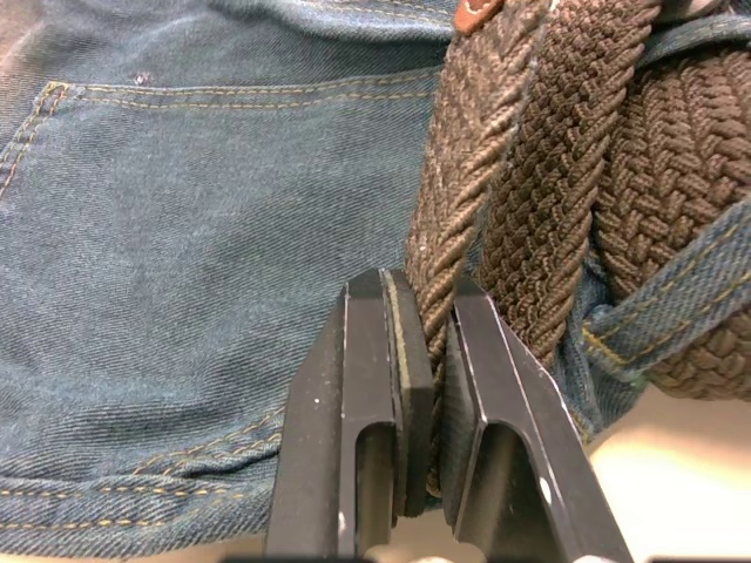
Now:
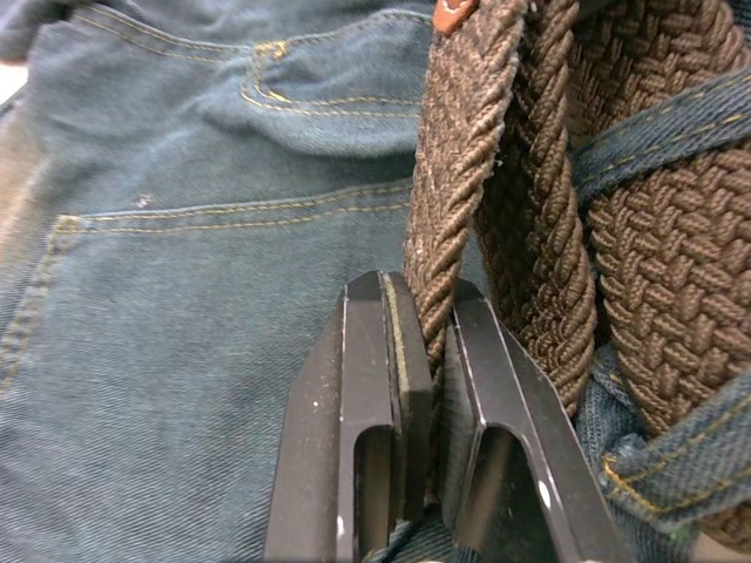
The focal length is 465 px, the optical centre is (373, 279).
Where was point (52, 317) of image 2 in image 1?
[33, 170]
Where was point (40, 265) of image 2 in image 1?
[24, 124]
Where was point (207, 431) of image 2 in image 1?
[187, 281]
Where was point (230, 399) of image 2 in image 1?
[214, 254]
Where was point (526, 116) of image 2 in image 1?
moved
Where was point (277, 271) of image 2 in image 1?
[273, 146]
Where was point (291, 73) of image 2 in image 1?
out of view
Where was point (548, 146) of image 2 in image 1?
moved
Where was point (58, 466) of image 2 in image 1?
[25, 304]
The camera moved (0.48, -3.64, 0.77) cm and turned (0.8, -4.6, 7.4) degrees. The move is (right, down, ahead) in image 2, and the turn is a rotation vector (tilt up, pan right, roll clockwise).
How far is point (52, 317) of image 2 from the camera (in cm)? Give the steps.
Same point in image 1: (33, 170)
Lens distortion: small
Without the rotation = (33, 170) rotated by (-0.8, 4.6, -7.4) degrees = (78, 222)
Disparity in y = 222 - 317 = -95 px
Pixels from centre = 222 - 279 = -57 px
Depth = (focal length × move down - pixels from centre × move ahead) / disparity = (465 × (-3.64) - (-57) × 0.77) / (-95) = (-1692.6 - (-43.89)) / (-95) = -1648.71 / (-95) = 17.4 cm
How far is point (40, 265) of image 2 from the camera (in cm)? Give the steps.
Same point in image 1: (24, 124)
Lens distortion: small
Without the rotation = (24, 124) rotated by (-0.8, 4.6, -7.4) degrees = (65, 181)
Disparity in y = 181 - 265 = -84 px
Pixels from centre = 181 - 279 = -98 px
Depth = (focal length × move down - pixels from centre × move ahead) / disparity = (465 × (-3.64) - (-98) × 0.77) / (-84) = (-1692.6 - (-75.46)) / (-84) = -1617.14 / (-84) = 19.3 cm
